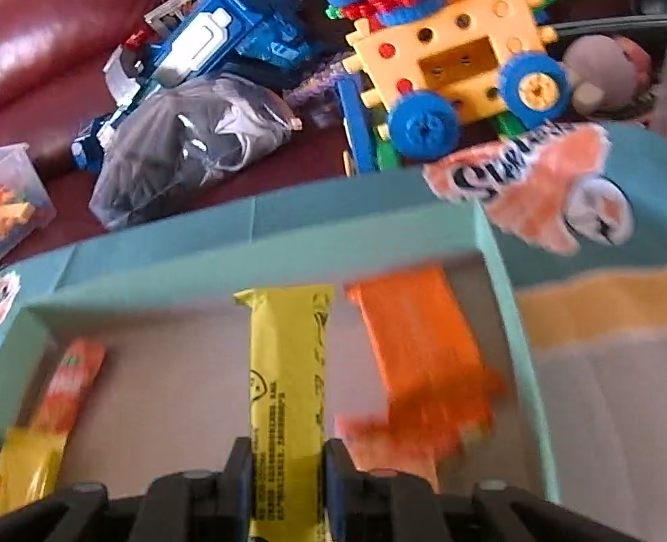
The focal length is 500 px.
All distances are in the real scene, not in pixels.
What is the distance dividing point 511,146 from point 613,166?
8.9 cm

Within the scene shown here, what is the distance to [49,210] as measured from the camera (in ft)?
2.483

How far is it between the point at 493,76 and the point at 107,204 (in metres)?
0.474

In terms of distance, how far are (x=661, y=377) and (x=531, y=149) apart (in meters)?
0.207

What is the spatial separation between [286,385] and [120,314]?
303 millimetres

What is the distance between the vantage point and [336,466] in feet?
0.336

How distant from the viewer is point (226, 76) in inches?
26.51

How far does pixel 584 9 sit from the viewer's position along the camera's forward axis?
701mm

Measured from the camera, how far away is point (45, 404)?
33.8cm

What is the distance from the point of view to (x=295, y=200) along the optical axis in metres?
0.451

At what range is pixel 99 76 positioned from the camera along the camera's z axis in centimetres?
90.8

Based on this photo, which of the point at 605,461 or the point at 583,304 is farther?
the point at 583,304

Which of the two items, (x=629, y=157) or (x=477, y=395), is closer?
(x=477, y=395)

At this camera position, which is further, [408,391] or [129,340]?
[129,340]

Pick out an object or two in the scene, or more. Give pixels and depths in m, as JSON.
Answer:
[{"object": "red leather sofa", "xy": [13, 51], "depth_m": 0.905}, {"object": "orange packet", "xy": [425, 356], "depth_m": 0.274}]

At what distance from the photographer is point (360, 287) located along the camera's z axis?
1.075ft

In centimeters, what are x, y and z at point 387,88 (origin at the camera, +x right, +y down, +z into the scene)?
(5.4, -17.9, 47.0)

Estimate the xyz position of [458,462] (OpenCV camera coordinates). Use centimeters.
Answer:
(6.8, 9.8, 24.5)
